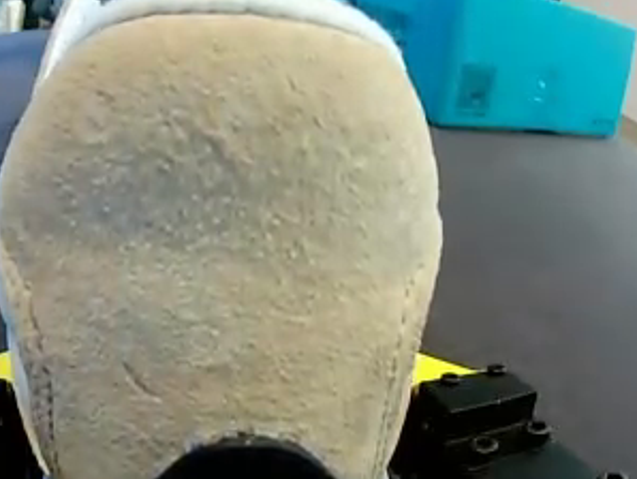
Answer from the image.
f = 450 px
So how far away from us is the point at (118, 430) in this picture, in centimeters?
5.8 cm

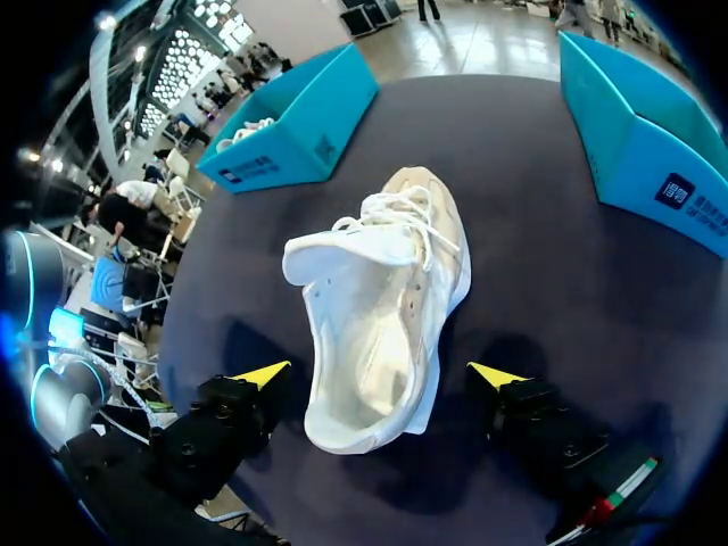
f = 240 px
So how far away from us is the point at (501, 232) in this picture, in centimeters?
23.9 cm

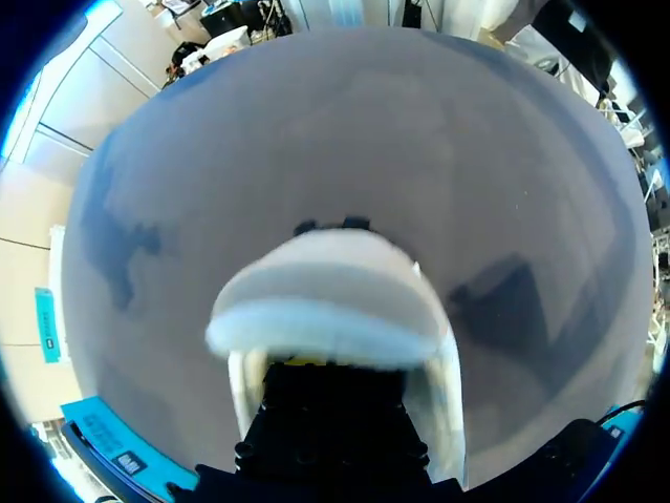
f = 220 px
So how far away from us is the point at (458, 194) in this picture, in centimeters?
14.5 cm

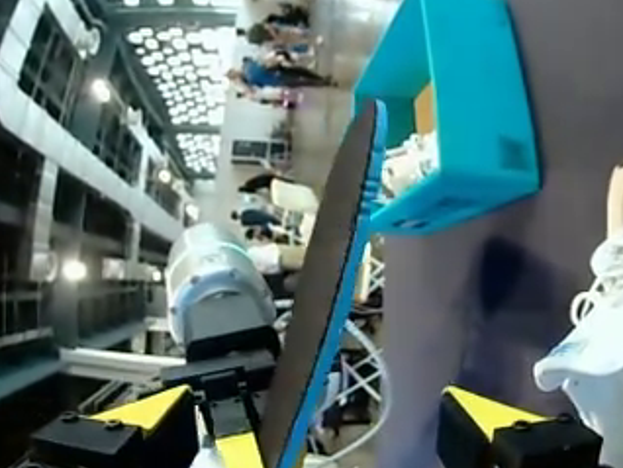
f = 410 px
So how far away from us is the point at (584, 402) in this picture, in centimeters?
22.9 cm

